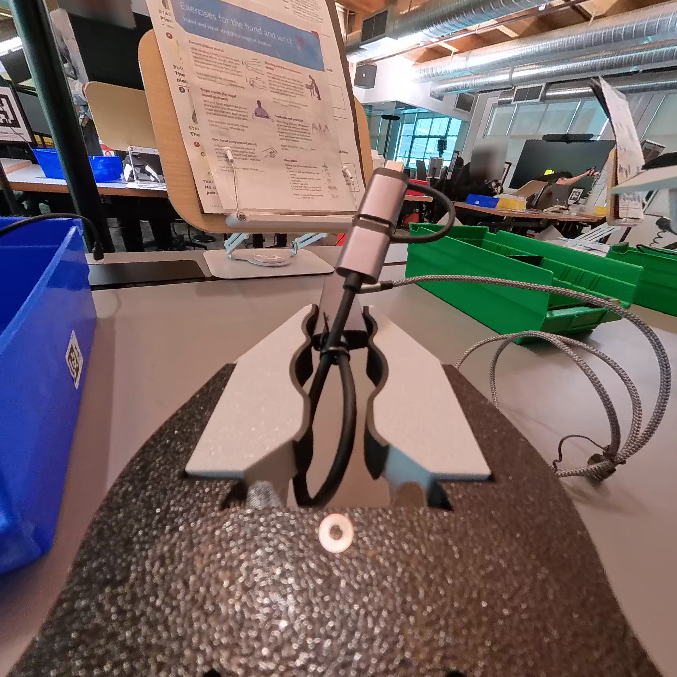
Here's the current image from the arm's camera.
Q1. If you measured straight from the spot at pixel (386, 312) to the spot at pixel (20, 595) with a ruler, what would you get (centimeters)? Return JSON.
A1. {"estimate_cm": 39.7}

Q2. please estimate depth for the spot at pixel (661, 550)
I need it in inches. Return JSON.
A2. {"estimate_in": 6.8}

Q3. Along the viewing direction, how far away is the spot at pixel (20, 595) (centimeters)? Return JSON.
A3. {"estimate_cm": 12.5}

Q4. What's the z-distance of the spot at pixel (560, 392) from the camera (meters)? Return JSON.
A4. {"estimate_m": 0.300}

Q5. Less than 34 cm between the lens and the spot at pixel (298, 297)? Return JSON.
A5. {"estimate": false}

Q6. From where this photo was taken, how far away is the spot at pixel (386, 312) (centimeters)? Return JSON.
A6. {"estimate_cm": 42.5}

